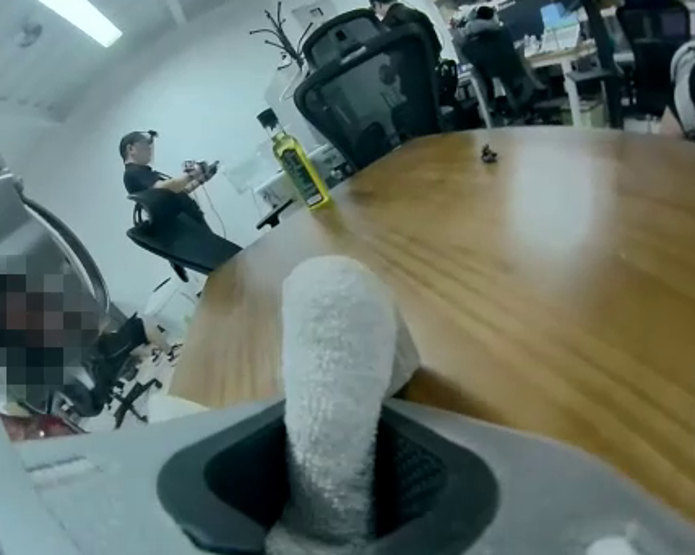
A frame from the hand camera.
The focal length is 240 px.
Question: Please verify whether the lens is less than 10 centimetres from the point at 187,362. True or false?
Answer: False

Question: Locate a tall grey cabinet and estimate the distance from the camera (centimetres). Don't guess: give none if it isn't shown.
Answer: none

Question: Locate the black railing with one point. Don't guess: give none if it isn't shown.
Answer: none

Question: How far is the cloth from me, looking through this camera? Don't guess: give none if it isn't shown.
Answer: 7.5 centimetres

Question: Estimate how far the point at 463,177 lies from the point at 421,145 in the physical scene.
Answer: 26.7 centimetres

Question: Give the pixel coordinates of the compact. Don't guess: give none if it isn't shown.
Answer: none

